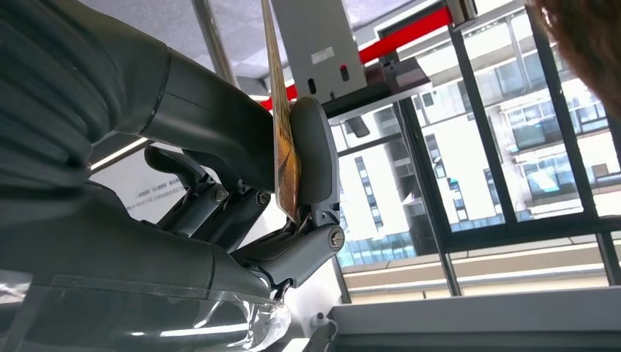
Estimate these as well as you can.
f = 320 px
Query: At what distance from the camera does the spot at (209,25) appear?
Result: 131.7 cm.
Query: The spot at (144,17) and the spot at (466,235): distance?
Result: 315.8 cm.
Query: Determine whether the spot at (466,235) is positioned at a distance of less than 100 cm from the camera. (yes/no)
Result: No.
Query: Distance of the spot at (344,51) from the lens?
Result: 90.9 cm.
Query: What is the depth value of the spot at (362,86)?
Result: 89.5 cm.
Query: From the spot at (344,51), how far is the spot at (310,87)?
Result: 14.1 cm.
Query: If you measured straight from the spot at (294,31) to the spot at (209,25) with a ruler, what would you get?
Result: 56.1 cm.
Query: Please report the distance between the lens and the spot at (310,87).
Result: 94.5 cm.
